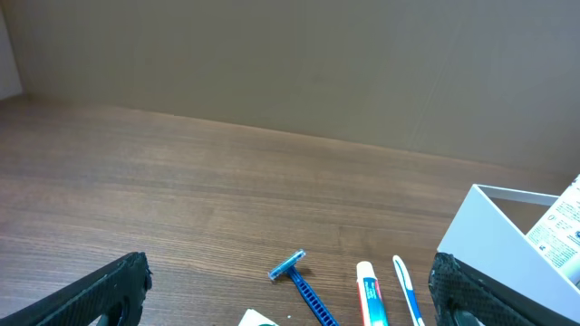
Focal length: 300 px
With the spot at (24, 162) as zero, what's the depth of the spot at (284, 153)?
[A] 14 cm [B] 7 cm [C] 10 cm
[A]
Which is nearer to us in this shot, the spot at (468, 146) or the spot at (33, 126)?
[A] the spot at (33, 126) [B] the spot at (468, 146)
[A]
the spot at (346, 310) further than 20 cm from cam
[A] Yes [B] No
[A]
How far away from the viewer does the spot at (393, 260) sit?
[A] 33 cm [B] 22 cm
[A]
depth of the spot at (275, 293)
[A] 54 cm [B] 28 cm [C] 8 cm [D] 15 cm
[B]
